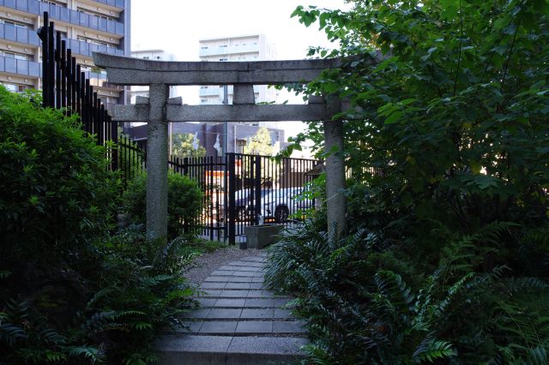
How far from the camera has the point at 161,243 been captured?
566 cm

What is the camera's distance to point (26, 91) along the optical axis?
441cm

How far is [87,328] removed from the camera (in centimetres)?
375

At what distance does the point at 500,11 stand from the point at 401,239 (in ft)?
10.1

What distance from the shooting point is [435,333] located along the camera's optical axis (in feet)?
12.0

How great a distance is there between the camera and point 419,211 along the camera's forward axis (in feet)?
15.9

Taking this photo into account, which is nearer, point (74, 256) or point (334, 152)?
point (74, 256)

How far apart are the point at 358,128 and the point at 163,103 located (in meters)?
2.88

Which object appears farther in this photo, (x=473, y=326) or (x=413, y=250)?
(x=413, y=250)

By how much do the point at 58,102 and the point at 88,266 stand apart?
6.59 ft

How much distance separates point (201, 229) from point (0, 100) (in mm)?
7900

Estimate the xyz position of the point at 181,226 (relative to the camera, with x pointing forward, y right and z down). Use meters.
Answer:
(10.78, -2.19, 1.04)

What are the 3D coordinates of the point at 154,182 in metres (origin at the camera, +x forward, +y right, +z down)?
(6.83, -1.79, 0.01)

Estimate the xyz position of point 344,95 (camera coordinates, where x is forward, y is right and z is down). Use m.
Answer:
(5.11, 0.78, -0.97)

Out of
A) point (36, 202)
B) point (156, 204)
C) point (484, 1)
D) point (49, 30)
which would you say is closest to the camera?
point (36, 202)

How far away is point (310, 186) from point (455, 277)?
4925 mm

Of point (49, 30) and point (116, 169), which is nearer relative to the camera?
point (49, 30)

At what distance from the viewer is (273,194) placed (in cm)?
1409

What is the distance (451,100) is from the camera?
3781 mm

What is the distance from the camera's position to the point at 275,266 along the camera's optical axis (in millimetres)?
6641

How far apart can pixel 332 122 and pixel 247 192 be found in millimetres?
6528

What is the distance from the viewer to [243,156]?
1213cm

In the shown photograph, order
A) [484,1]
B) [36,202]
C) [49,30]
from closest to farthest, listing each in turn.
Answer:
1. [36,202]
2. [484,1]
3. [49,30]
